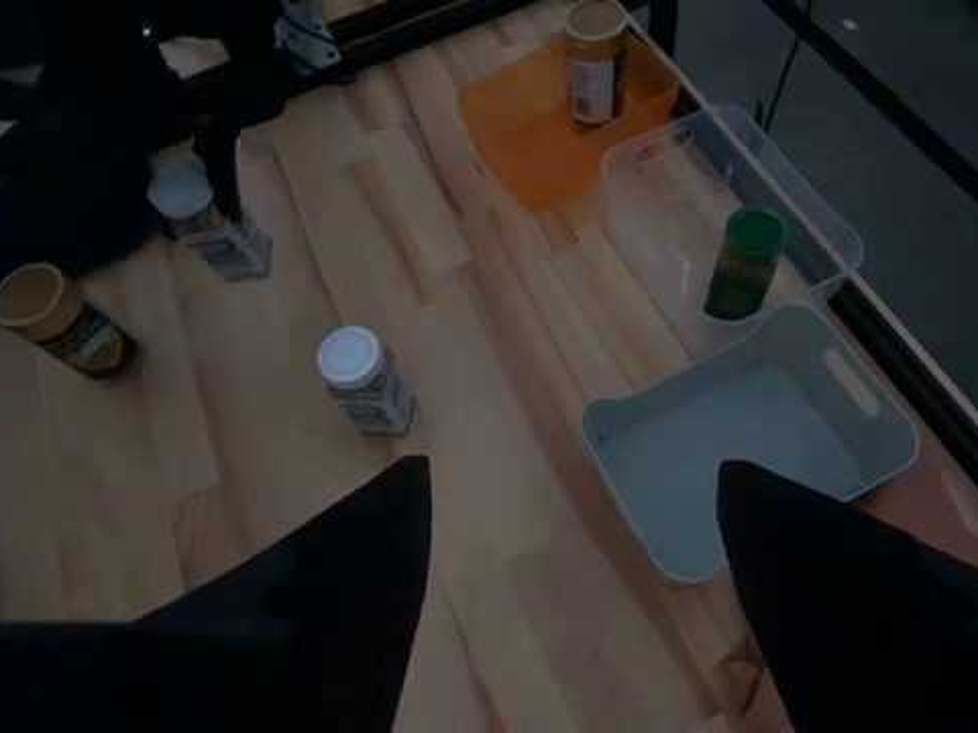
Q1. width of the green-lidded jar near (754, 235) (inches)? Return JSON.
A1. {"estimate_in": 1.6}

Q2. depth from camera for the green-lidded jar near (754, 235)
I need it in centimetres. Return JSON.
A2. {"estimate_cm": 47.5}

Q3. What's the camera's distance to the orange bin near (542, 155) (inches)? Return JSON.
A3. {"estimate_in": 26.4}

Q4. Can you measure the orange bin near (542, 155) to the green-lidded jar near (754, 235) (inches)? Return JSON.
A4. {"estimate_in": 10.7}

